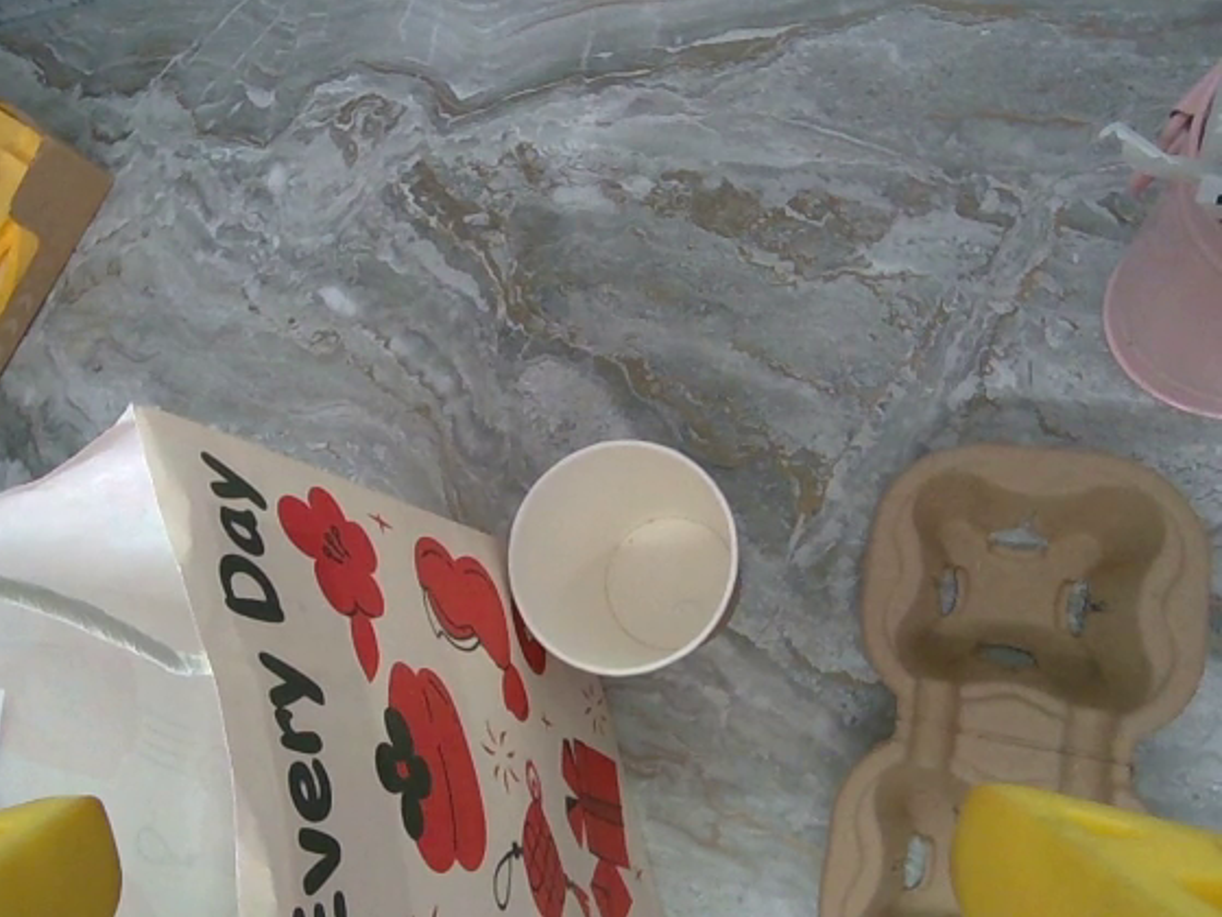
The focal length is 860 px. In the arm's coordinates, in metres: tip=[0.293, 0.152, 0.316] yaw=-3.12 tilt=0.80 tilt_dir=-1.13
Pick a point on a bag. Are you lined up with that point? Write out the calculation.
Bag: pixel (278, 662)
Going straight down, the gripper lands at: (809, 769)
Error right in the picture: about -0.081 m
Error up in the picture: about 0.028 m
Picture right, in the arm's axes = (cos(yaw), sin(yaw)) = (cos(-3.12), sin(-3.12)) = (-1.000, -0.022)
Picture up, in the arm's axes = (-sin(yaw), cos(yaw)) = (0.022, -1.000)
Move = error right * picture right + error up * picture up = -0.081 * (-1.000, -0.022) + 0.028 * (0.022, -1.000) = (0.082, -0.026) m
Target = tip + move = (0.293, 0.152) + (0.082, -0.026) = (0.375, 0.126) m
Length of the move = sqrt(0.082^2 + (-0.026)^2) = 0.086 m
Lined up (within 0.02 m)? 0.086 >= 0.02, so no
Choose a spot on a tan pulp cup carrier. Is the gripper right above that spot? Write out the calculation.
Tan pulp cup carrier: pixel (1035, 577)
Going straight down, the gripper lands at: (809, 769)
Error right in the picture: about 0.095 m
Error up in the picture: about 0.073 m
Picture right, in the arm's axes = (cos(yaw), sin(yaw)) = (cos(-3.12), sin(-3.12)) = (-1.000, -0.022)
Picture up, in the arm's axes = (-sin(yaw), cos(yaw)) = (0.022, -1.000)
Move = error right * picture right + error up * picture up = 0.095 * (-1.000, -0.022) + 0.073 * (0.022, -1.000) = (-0.093, -0.075) m
Target = tip + move = (0.293, 0.152) + (-0.093, -0.075) = (0.200, 0.077) m
Length of the move = sqrt((-0.093)^2 + (-0.075)^2) = 0.119 m
Lined up (within 0.02 m)? 0.119 >= 0.02, so no
